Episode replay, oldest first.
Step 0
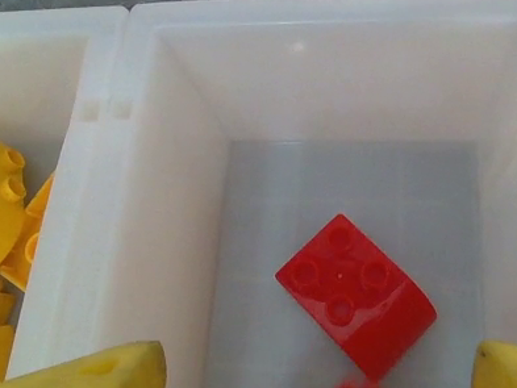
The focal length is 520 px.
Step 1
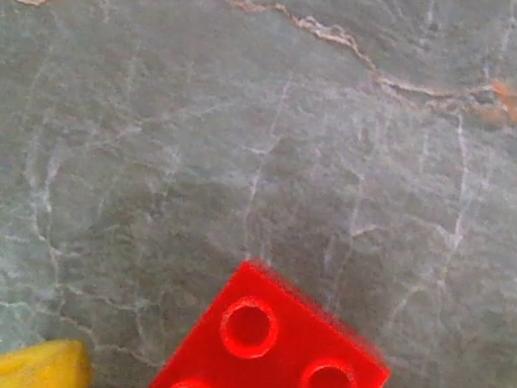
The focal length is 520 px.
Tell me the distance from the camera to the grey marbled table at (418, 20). 11.0 cm
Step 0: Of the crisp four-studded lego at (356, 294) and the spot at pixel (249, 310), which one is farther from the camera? the spot at pixel (249, 310)
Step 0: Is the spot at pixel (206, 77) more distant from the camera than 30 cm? no
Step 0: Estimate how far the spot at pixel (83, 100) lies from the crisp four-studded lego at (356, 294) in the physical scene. 9.9 cm
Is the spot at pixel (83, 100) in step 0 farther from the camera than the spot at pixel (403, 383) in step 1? yes
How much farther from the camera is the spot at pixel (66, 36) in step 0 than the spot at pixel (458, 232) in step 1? 5.1 cm
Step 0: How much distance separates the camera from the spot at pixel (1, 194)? 20.3 cm
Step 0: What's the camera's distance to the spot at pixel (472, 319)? 17.4 cm
